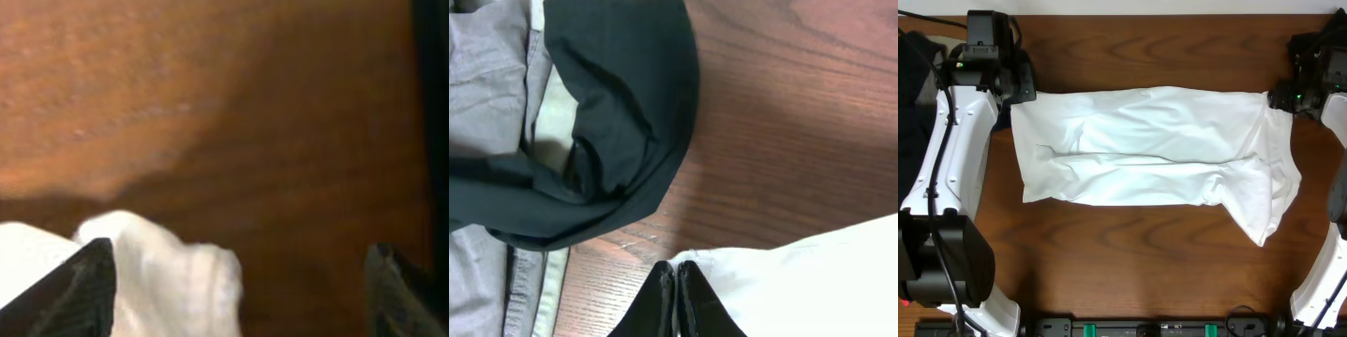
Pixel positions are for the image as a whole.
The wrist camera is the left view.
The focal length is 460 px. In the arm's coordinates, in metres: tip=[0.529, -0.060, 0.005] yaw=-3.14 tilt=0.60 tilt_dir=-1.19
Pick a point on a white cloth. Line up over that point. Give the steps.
White cloth: at (169, 273)
Spot straight below the gripper: (254, 264)
Error right in the picture ≈ -0.017 m
Error up in the picture ≈ -0.001 m
Picture right, in the arm's axes = (cos(yaw), sin(yaw)) = (cos(-3.14), sin(-3.14)) = (-1.000, -0.002)
Picture up, in the arm's axes = (-sin(yaw), cos(yaw)) = (0.002, -1.000)
Move = error right * picture right + error up * picture up = -0.017 * (-1.000, -0.002) + (-0.001) * (0.002, -1.000) = (0.017, 0.001) m
Target = tip + move = (0.529, -0.060) + (0.017, 0.001) = (0.546, -0.059) m
Distance to move = sqrt(0.017^2 + 0.001^2) = 0.017 m
Already lined up (within 0.02 m)? 0.017 < 0.02, so yes
